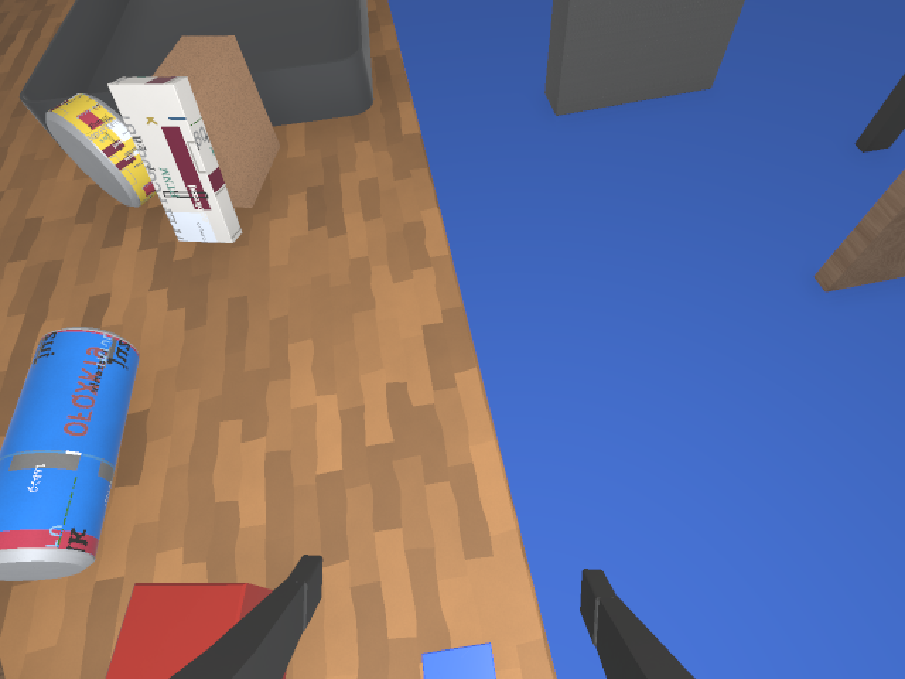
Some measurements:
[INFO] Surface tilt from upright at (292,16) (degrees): 90
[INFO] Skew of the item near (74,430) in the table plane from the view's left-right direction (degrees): 81
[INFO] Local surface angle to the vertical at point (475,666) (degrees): 90
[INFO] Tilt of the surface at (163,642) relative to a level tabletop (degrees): 0
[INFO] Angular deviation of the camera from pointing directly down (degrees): 33
